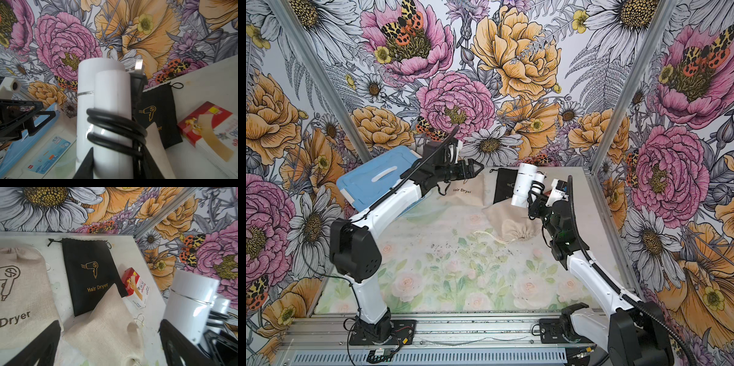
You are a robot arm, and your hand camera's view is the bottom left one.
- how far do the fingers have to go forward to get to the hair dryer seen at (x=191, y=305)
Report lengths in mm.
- 73 mm
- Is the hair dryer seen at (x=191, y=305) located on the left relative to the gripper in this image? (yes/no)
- no
